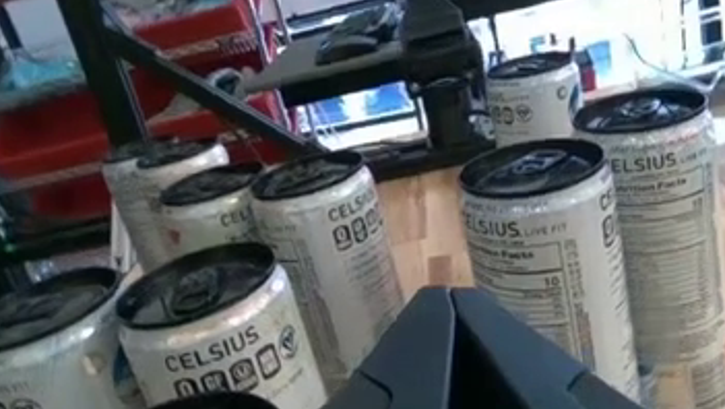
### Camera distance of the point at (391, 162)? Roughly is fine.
About 30 in.

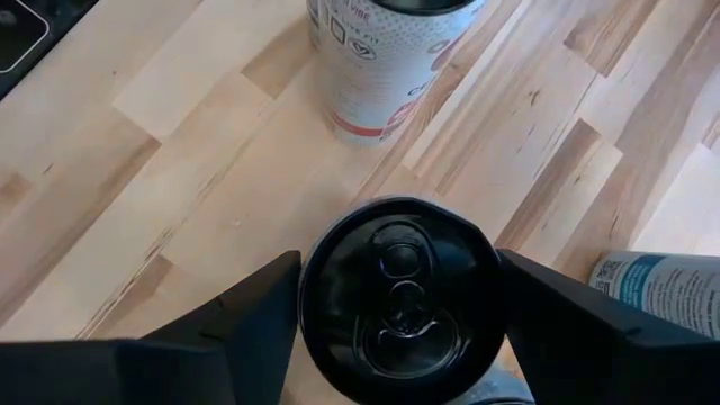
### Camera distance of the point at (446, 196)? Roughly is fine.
About 10 in.

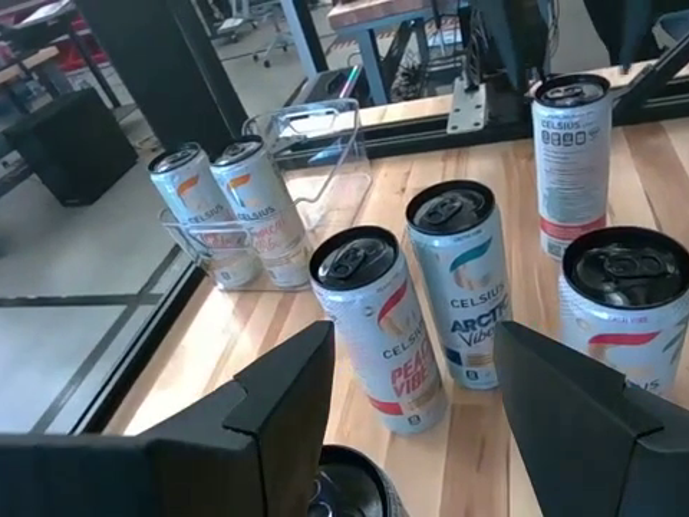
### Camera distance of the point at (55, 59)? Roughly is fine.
About 142 in.

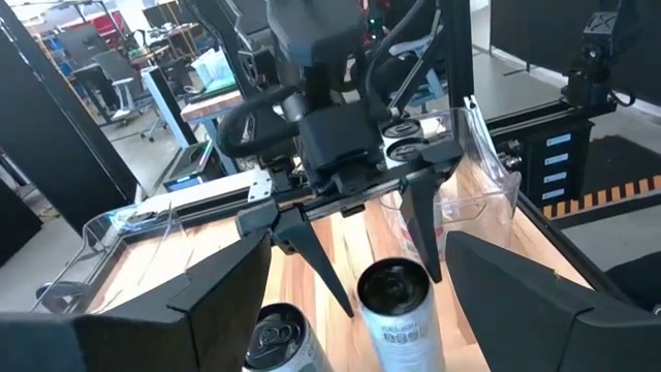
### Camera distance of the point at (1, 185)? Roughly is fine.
About 109 in.

